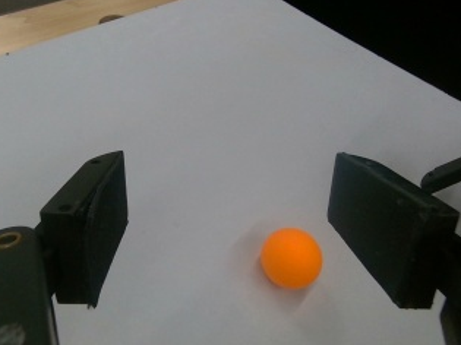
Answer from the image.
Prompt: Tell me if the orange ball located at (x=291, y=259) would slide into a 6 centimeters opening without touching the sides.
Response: yes

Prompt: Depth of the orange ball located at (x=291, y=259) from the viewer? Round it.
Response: 20 centimeters

